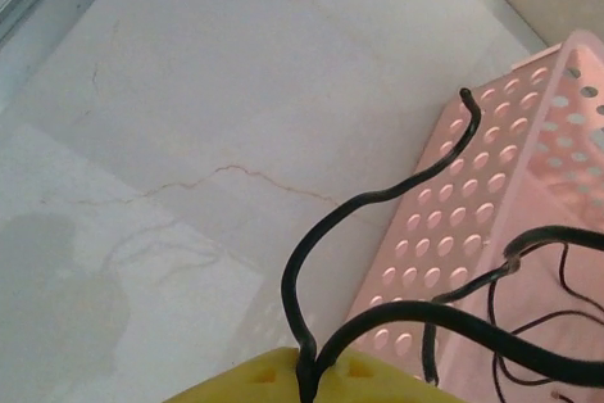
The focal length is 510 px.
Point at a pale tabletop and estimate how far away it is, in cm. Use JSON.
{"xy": [148, 72], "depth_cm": 21.2}
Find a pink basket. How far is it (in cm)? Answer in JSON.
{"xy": [494, 200], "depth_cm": 19.3}
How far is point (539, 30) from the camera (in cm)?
36.0
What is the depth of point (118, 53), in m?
0.21
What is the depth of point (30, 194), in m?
0.19
